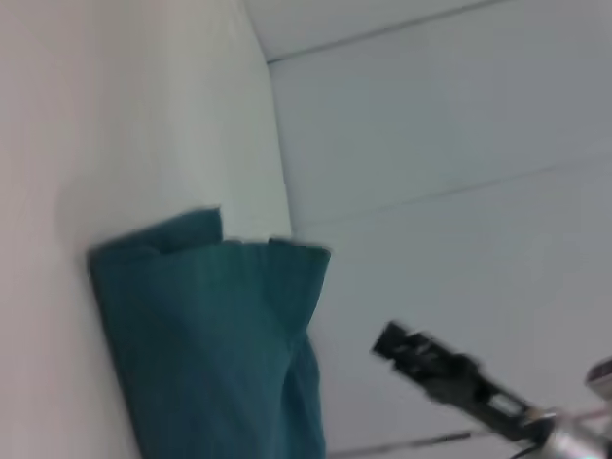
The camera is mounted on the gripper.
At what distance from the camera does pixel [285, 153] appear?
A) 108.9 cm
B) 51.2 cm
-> A) 108.9 cm
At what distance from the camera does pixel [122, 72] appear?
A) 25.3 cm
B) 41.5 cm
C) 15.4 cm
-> B) 41.5 cm
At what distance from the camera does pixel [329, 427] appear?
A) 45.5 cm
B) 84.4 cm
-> B) 84.4 cm
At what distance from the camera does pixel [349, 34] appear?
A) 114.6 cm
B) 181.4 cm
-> A) 114.6 cm
